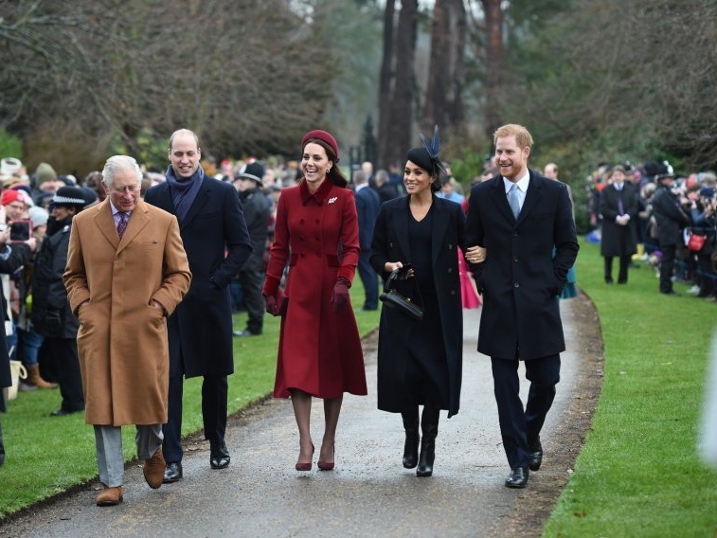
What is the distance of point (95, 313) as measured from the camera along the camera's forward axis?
573 inches

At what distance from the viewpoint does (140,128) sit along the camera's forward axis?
5186cm

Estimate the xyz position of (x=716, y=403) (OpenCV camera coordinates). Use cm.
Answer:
(86, 32, 619)

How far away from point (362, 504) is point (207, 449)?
4250 millimetres

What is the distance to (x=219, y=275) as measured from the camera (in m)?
16.0

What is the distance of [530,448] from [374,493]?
1.36m

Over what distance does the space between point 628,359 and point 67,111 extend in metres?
28.1

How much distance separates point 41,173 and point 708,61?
9.31 m

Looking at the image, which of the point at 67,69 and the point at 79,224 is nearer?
the point at 79,224

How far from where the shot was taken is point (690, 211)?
4095cm

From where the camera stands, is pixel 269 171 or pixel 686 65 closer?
pixel 686 65

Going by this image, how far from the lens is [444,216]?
620 inches

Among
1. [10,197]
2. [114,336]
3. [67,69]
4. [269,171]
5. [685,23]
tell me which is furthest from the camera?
[269,171]

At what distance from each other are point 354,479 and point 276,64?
53856 mm

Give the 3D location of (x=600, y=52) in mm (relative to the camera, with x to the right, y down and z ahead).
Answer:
(5267, -4720, 56059)

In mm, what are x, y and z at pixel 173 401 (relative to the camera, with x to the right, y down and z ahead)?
(-1123, 803, 15625)

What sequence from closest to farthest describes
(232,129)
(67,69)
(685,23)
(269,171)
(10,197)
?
(10,197), (685,23), (67,69), (269,171), (232,129)

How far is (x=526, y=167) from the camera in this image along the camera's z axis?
15494 millimetres

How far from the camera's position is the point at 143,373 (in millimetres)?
14522

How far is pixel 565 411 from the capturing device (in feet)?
65.9

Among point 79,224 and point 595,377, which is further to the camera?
point 595,377

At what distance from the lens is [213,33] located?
61.1m

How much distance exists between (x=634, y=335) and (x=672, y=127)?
9.76 metres
